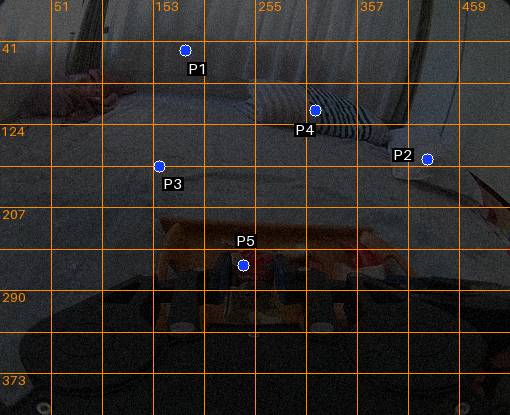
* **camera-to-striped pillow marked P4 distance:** 109.9 centimetres.
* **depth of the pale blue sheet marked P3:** 49.0 centimetres.
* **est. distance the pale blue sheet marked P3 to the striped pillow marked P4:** 88.1 centimetres.
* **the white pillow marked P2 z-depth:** 80.4 centimetres.
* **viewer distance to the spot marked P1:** 119.7 centimetres.
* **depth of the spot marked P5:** 14.1 centimetres.
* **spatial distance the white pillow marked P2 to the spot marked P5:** 101.6 centimetres.
